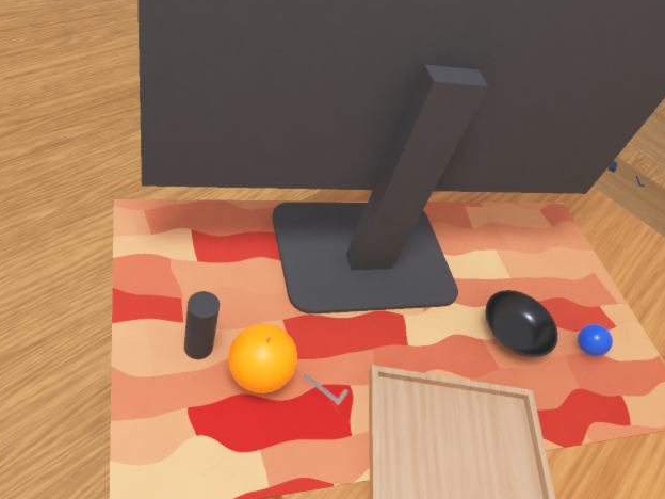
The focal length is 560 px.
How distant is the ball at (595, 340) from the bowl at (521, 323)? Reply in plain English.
They're about 0.086 metres apart.
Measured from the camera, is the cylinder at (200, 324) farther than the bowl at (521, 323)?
No
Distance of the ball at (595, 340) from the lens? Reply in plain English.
I'd say 0.673 metres.
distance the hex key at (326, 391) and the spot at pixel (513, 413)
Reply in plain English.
I get 0.212 metres.
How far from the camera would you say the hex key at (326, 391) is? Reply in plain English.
0.576 metres.
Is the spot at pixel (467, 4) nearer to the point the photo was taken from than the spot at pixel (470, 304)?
Yes
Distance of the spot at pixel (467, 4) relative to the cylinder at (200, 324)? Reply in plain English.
Close to 0.362 metres.
